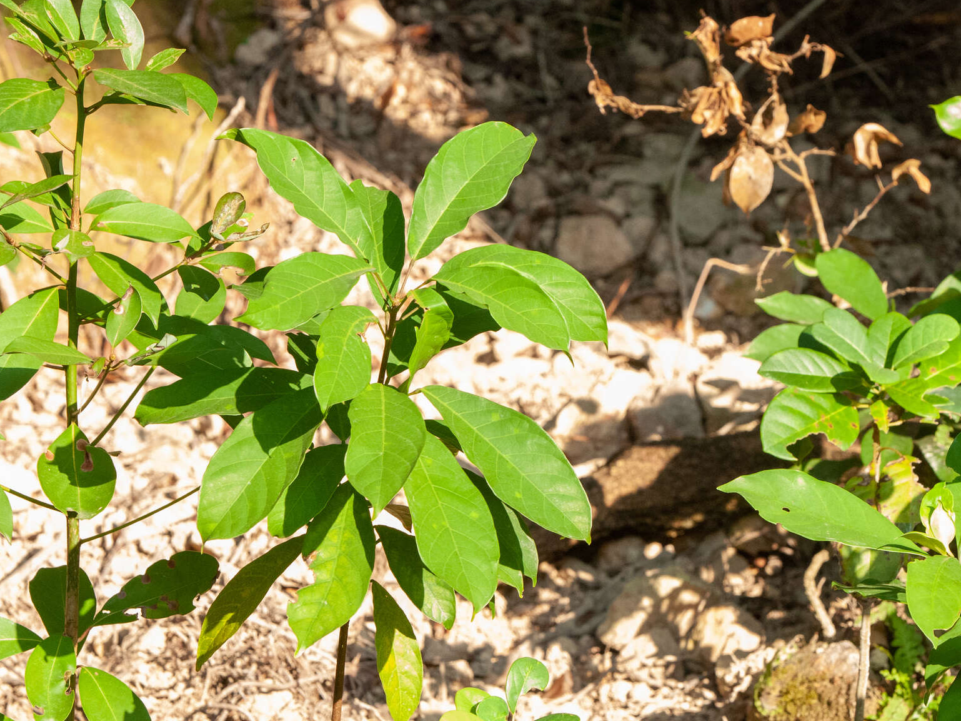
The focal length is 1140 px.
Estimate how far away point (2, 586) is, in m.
1.070
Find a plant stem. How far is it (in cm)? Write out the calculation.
Pixel: (71, 379)
Opposite edges: (71, 636), (79, 75)
Apparent span = sqrt((79 - 71)**2 + (636 - 75)**2) = 561 px
Actual span ~ 37.0 cm
Depth = focal length * actual span / apparent span = 1140 * 37.0 / 561 = 75.2 cm
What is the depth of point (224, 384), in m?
0.727
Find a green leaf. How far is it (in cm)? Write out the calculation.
Pixel: (817, 509)
Opposite edges: (733, 480), (922, 552)
Apparent span = sqrt((922 - 733)**2 + (552 - 480)**2) = 202 px
Actual span ~ 13.4 cm
Depth = focal length * actual span / apparent span = 1140 * 13.4 / 202 = 75.6 cm
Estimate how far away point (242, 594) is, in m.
0.765
